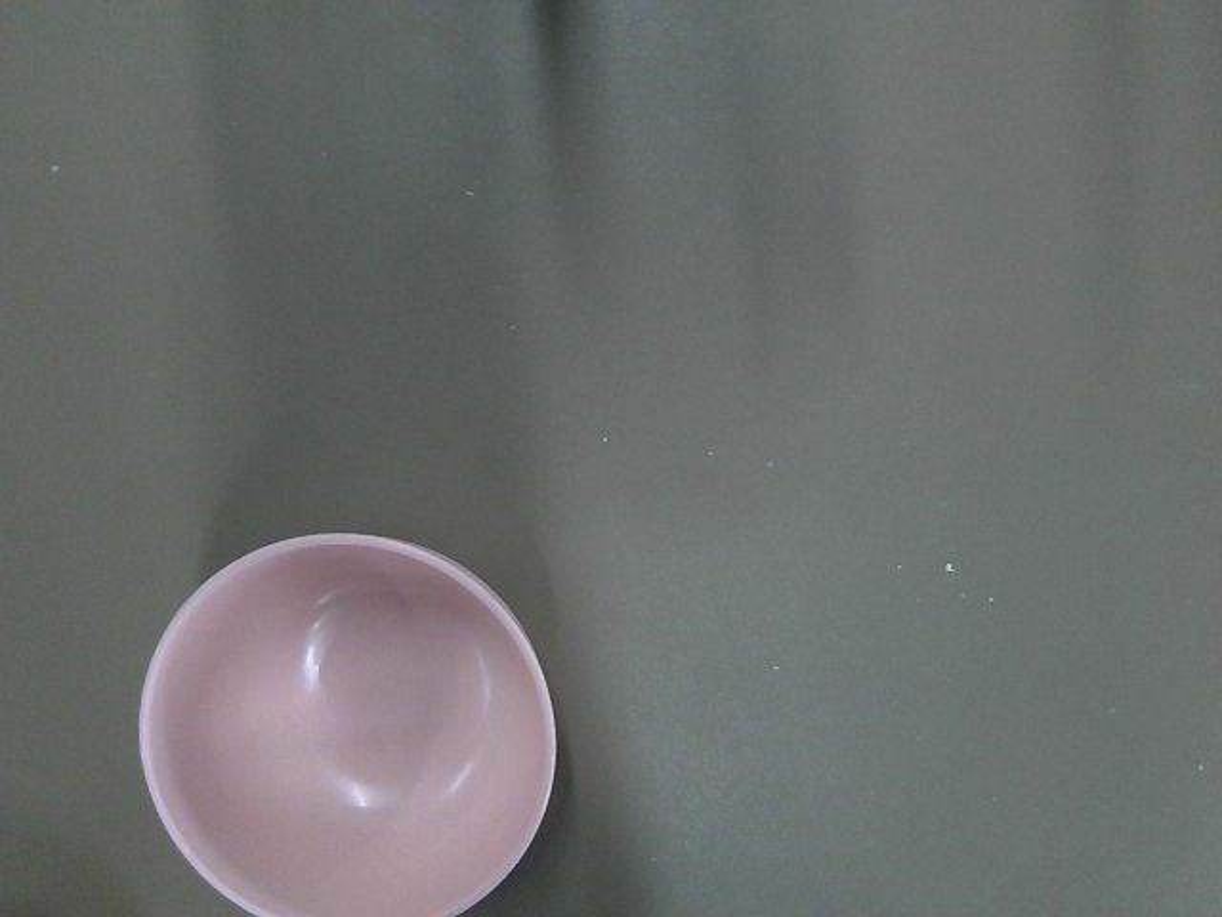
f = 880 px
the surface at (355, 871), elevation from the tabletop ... 3 cm
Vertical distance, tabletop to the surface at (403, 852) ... 2 cm
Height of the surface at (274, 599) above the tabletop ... 3 cm
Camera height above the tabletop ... 33 cm
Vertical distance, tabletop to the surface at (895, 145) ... 0 cm
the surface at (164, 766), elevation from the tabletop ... 5 cm
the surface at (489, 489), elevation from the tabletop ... 0 cm
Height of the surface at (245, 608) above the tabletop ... 4 cm
